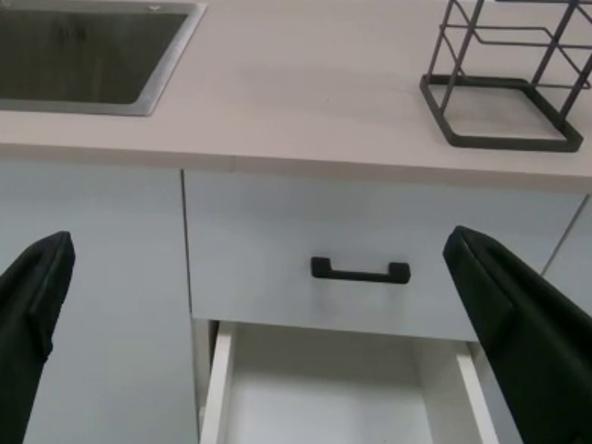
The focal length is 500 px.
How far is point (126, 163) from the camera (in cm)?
44.5
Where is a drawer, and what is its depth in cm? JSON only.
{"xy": [348, 431], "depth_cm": 67.5}
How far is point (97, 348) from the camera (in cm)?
64.7
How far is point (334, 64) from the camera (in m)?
0.610
